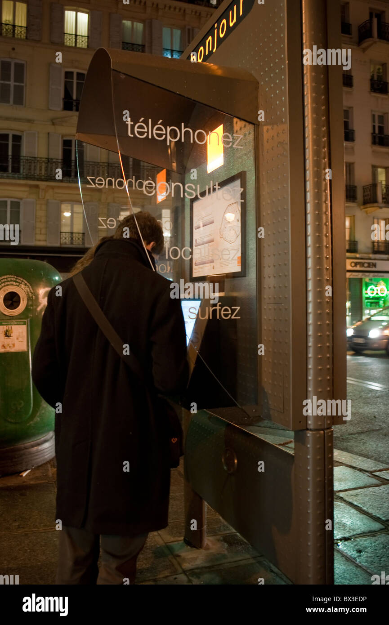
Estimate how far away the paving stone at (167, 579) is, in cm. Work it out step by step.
Endpoints: (136, 579), (188, 579)
Actual size ≈ 31.6 cm
Size in the image = 188 - 136 = 52 px
Focal length ≈ 490 px
Depth = focal length · actual size / size in the image = 490 · 31.6 / 52 = 297.8 cm
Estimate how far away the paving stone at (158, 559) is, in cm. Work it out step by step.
Endpoints: (158, 534), (158, 583)
Actual size ≈ 32.0 cm
Size in the image = 583 - 534 = 49 px
Depth = focal length · actual size / size in the image = 490 · 32.0 / 49 = 320.0 cm
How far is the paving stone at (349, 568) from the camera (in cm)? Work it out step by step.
Endpoints: (334, 576), (371, 576)
Actual size ≈ 23.1 cm
Size in the image = 371 - 334 = 37 px
Depth = focal length · actual size / size in the image = 490 · 23.1 / 37 = 305.9 cm
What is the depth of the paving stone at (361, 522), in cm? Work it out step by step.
Endpoints: (334, 525), (383, 526)
Actual size ≈ 38.1 cm
Size in the image = √((383 - 334)² + (526 - 525)²) = 49 px
Depth = focal length · actual size / size in the image = 490 · 38.1 / 49 = 381.0 cm
